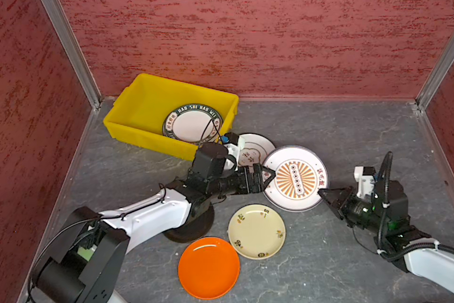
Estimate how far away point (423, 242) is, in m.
0.63
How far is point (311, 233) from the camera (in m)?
0.93
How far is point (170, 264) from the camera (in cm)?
86.5
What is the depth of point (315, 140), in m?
1.14
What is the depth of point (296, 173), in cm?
90.5
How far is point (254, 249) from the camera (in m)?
0.88
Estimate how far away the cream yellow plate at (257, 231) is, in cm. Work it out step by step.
Edges: (228, 231), (286, 231)
Physical size ~ 15.5 cm
Apparent size = 286 - 228 = 58 px
Focal length ~ 340 px
Distance from the camera = focal length * physical size / apparent size = 340 * 15.5 / 58 = 90.9 cm
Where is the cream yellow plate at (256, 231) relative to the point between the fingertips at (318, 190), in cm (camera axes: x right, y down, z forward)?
-15.9, 11.5, 3.6
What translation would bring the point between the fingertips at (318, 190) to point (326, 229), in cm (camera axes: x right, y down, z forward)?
3.0, 11.4, 5.1
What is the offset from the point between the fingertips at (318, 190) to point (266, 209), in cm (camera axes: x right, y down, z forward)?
-13.0, 6.6, 7.3
